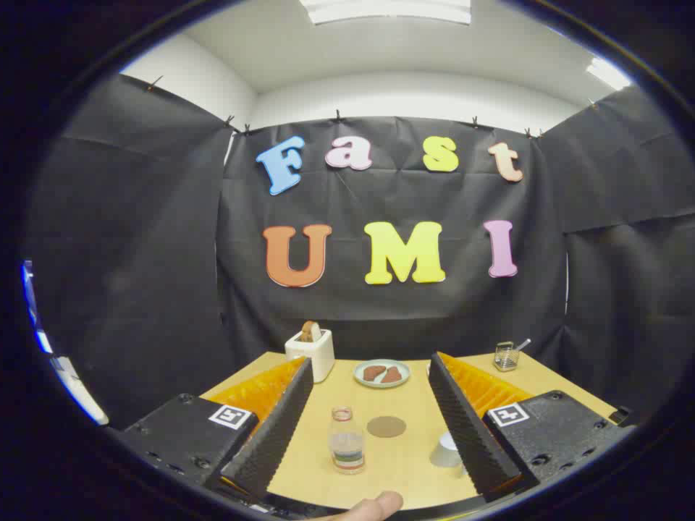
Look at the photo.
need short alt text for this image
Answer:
Gripper's view of a tabletop with a toaster, plate and bottle beneath colorful "Fast UMI" letters.
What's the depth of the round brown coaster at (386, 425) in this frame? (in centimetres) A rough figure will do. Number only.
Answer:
43
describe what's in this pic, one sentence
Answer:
A fisheye view past two gripper fingers shows a wooden table with a white toaster holding bread, a plate of brown food, a bottle and a few other small items, in front of black curtains with colorful letters.
